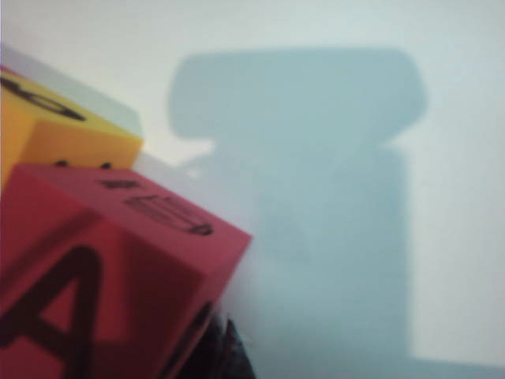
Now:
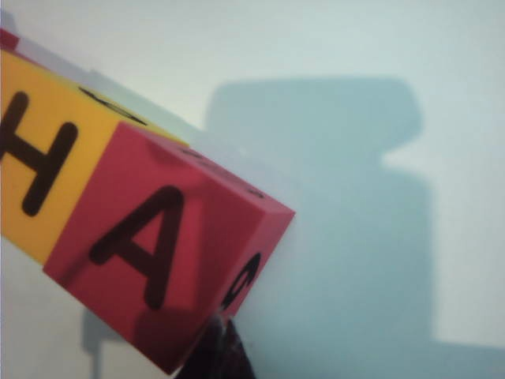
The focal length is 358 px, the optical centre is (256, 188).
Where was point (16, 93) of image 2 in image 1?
out of view
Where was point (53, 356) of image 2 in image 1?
out of view
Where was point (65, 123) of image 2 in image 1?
out of view
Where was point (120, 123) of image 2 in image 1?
moved
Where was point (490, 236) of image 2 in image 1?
[479, 201]
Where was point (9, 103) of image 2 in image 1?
out of view
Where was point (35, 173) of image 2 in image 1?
out of view
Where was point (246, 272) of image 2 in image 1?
moved
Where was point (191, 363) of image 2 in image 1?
on the gripper
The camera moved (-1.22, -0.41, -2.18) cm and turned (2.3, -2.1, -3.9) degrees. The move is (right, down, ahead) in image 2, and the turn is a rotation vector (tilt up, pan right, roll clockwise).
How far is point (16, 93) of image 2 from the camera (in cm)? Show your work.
In image 1: out of view, so can't triangulate
Depth ≈ 10.4 cm
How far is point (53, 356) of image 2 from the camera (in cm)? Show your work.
In image 1: out of view, so can't triangulate
Depth ≈ 15.8 cm
